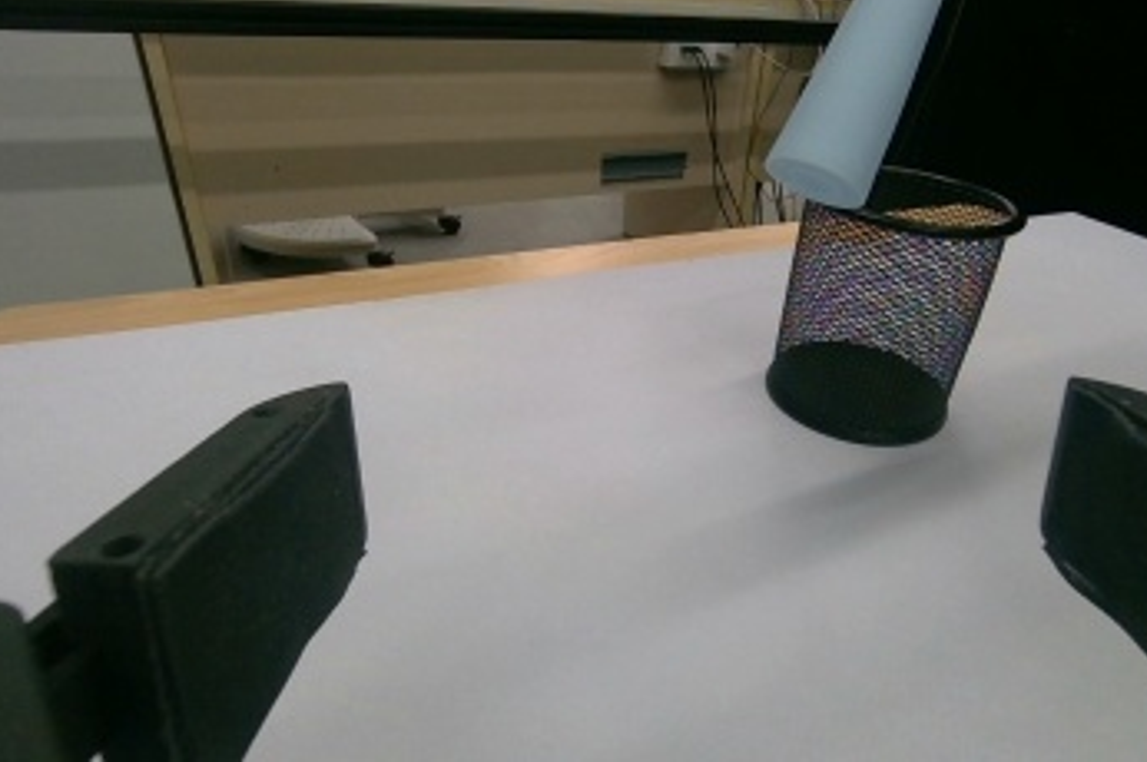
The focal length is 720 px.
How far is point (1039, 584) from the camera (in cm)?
23.9
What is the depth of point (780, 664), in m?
0.205
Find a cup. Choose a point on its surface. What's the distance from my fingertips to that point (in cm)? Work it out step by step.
Where the fingertips would meet: pixel (688, 412), depth: about 11.4 cm
Cup: pixel (896, 256), depth: about 26.5 cm
Ahead = object depth - fingertip depth = 26.5 - 11.4 = 15.1 cm
Right of the fingertips: about 9.0 cm
Down from the fingertips: about -4.7 cm
Straight-line distance = sqrt(ahead^2 + right^2 + down^2) = sqrt(15.1^2 + 9.0^2 + (-4.7)^2) = 18.2 cm
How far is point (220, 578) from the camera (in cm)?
6.3
